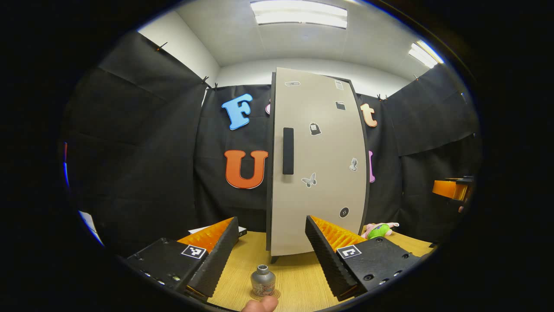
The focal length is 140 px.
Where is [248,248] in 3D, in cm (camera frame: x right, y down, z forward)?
(-13.6, 51.8, 55.2)

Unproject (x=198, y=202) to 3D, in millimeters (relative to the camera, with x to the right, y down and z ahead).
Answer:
(-559, 365, 846)

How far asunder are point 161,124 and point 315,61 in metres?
1.954

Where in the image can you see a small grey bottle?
(262, 280)

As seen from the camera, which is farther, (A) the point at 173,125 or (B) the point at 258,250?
(A) the point at 173,125

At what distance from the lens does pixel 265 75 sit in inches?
58.23

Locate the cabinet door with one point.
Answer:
(318,173)

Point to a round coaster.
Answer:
(275, 294)

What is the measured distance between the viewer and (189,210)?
0.758 meters

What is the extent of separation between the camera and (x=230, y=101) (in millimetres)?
1018

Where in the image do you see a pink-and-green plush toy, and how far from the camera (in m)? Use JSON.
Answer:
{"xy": [377, 230], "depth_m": 0.406}

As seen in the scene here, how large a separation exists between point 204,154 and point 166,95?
56.6cm

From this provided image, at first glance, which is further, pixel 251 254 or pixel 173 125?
pixel 173 125

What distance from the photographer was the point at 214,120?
975 millimetres

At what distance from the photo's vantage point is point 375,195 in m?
0.848

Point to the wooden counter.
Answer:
[298, 277]

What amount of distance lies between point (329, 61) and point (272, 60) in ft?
2.639

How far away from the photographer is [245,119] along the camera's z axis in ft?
3.215

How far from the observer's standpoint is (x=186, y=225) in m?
0.699

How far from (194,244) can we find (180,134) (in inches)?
36.99

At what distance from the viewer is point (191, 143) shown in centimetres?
85.8
